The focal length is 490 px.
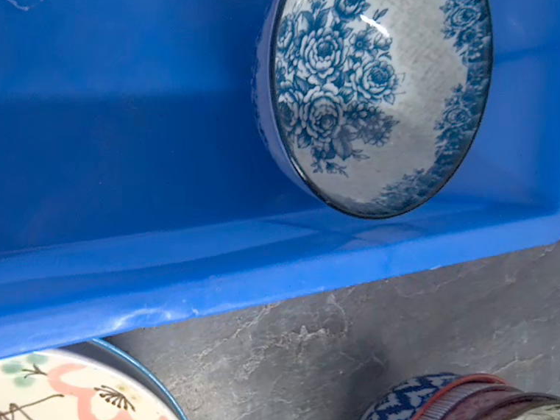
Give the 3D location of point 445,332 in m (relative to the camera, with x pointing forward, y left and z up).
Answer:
(0.370, -0.108, -0.081)

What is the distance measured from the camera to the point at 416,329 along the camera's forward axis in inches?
13.96

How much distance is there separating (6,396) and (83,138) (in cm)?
11.0

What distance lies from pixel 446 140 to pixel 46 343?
0.205 metres

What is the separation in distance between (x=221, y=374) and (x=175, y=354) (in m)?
0.032

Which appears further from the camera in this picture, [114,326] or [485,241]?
[485,241]

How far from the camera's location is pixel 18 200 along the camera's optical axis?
0.200 meters

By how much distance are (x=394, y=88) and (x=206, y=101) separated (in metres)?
0.096

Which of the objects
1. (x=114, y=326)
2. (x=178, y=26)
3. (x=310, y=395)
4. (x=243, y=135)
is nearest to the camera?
(x=114, y=326)

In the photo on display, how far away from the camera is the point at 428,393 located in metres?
0.289

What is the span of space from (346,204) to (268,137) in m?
0.044

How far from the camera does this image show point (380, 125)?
11.08 inches

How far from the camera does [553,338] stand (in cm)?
43.9

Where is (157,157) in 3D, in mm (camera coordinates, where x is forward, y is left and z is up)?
(236, 59, 23)

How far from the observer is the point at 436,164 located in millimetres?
260

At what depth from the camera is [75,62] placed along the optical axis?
8.39 inches

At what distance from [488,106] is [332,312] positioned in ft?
0.411

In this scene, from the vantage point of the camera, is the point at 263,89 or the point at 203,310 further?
the point at 263,89

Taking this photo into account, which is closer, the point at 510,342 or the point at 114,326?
the point at 114,326

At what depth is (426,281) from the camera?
35.5 cm

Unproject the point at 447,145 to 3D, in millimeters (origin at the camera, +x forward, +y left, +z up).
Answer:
(264, -73, 25)

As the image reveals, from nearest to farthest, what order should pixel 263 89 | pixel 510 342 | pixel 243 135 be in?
pixel 263 89, pixel 243 135, pixel 510 342

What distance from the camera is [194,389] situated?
0.261 m
